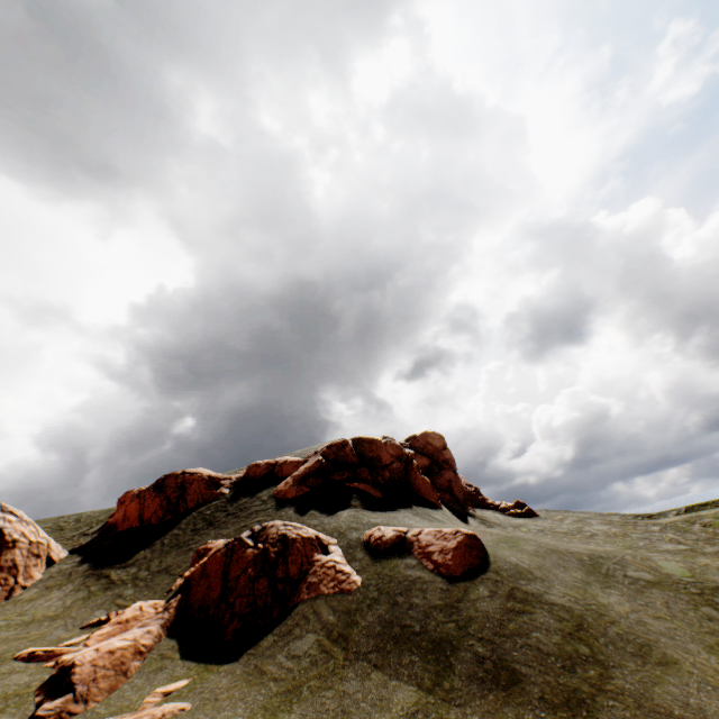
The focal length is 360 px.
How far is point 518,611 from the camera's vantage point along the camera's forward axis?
36.9 feet

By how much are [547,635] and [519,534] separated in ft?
51.1

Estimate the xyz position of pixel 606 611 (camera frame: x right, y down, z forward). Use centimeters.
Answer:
(788, 806, 1148)

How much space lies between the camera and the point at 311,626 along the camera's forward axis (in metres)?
11.9

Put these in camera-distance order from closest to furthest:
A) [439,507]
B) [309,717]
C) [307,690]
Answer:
[309,717], [307,690], [439,507]

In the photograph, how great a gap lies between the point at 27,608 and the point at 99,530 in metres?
10.6

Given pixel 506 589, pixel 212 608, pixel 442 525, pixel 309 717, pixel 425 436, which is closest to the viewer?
pixel 309 717

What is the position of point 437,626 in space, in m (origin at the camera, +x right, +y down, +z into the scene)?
(2.38, 8.14, 10.97)

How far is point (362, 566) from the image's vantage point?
14.4 meters

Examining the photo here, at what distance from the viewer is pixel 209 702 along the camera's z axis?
9.33 m

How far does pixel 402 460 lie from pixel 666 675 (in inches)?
702

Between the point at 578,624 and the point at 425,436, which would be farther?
the point at 425,436

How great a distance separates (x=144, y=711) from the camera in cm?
909

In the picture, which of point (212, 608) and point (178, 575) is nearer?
point (212, 608)

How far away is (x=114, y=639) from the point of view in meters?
11.3

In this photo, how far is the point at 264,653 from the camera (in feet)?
36.4

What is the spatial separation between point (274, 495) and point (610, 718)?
725 inches

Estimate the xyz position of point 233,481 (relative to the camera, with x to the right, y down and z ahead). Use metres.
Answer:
(-9.36, 9.03, 26.62)

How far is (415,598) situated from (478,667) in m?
3.09

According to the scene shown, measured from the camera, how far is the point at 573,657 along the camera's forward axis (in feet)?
31.3

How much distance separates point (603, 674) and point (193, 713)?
1032cm

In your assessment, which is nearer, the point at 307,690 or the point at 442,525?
the point at 307,690

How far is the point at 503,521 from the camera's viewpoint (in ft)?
97.0
